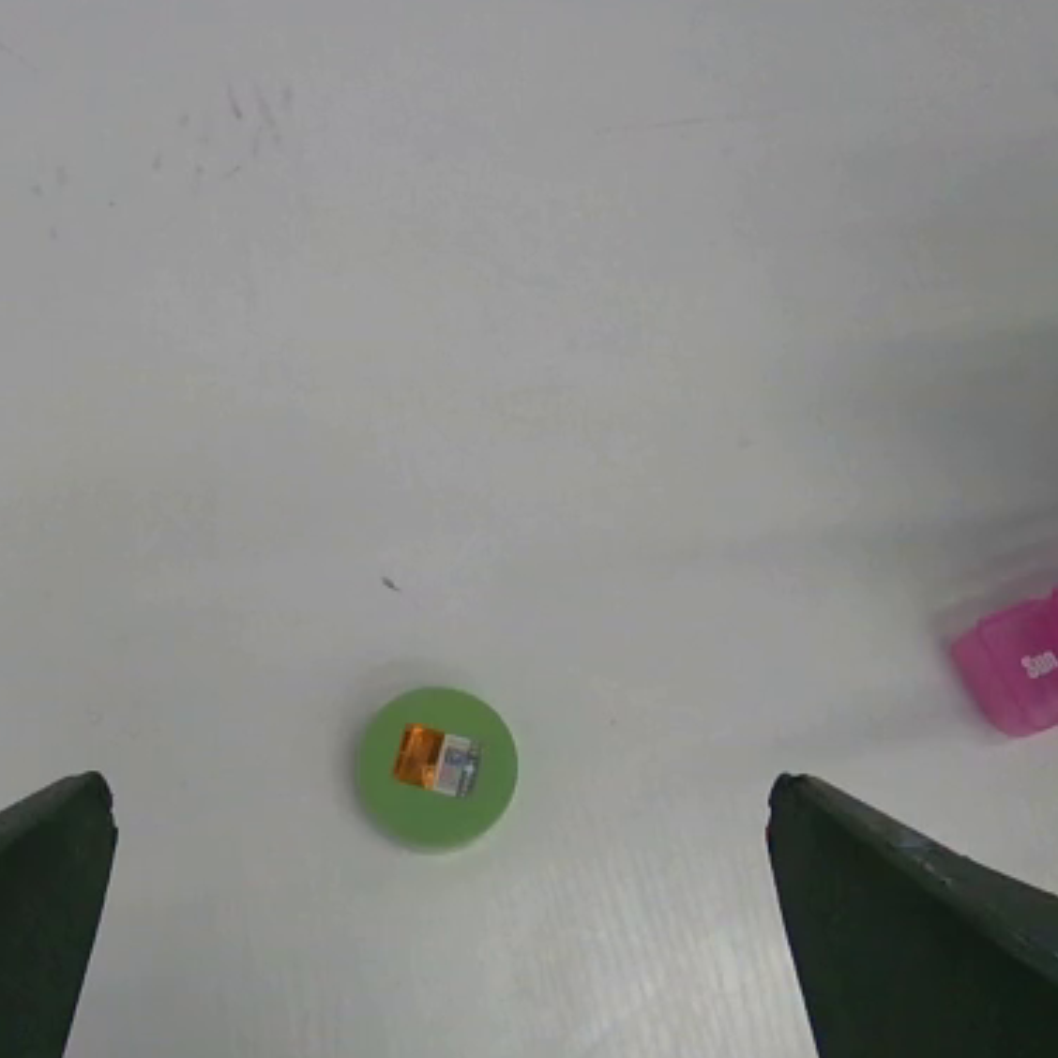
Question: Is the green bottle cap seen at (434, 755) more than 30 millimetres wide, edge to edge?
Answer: yep

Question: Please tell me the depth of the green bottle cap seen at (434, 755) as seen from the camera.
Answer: 333 millimetres

